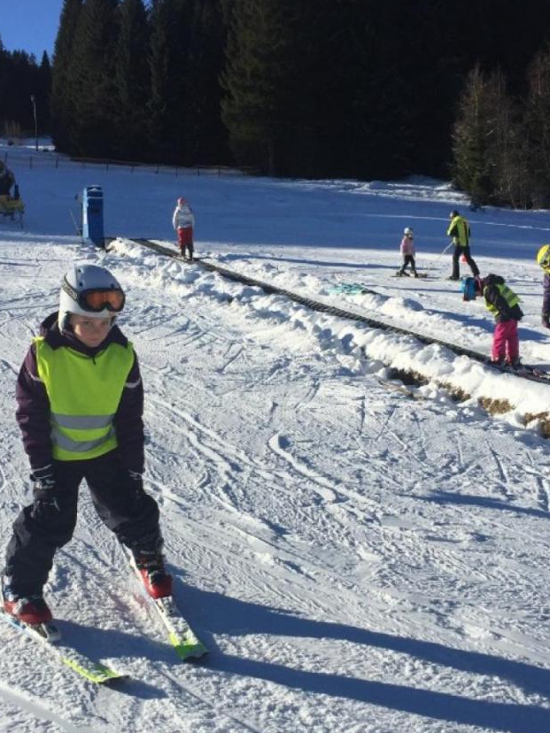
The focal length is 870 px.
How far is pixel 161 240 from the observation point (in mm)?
24397

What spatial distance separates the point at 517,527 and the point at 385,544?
1.07 m

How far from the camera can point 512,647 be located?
417cm

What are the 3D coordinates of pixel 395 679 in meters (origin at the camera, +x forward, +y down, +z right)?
(3.81, 1.39, 0.53)

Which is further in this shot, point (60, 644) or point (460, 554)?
point (460, 554)

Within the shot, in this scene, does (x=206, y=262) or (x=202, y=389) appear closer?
(x=202, y=389)

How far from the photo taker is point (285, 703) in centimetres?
355

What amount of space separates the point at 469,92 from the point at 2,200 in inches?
906

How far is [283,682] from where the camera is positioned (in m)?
3.72

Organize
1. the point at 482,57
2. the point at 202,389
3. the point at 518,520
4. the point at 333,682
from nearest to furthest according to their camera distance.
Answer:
the point at 333,682 < the point at 518,520 < the point at 202,389 < the point at 482,57

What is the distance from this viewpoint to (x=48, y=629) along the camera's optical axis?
3.94 m

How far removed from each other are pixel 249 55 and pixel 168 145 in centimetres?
900

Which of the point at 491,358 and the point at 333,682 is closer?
the point at 333,682

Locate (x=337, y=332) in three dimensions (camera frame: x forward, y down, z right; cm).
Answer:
(1234, -47, 87)

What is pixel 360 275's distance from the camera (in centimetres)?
1962

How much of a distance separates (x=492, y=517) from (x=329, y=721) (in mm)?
3008

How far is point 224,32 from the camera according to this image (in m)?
59.9

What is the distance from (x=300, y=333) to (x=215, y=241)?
13.9m

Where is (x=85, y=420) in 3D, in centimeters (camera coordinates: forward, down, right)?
(397, 25, -88)

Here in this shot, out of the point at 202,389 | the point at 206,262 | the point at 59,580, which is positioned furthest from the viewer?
the point at 206,262

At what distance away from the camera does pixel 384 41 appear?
53.5 meters

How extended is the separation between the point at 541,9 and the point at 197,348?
56050 mm

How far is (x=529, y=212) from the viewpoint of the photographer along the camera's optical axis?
121 feet
